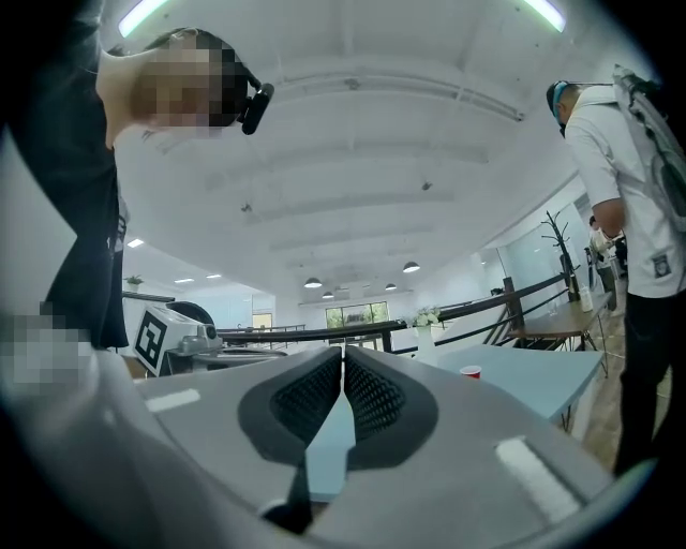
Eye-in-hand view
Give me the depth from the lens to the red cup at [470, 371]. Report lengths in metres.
0.412 m or so.
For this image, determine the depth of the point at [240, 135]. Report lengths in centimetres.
Looks like 170.7 cm.
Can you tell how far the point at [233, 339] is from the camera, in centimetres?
That's 112.9 cm.
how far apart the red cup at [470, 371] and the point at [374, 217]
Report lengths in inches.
About 162.4 in.
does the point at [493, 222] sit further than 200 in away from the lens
no
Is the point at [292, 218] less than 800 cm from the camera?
yes
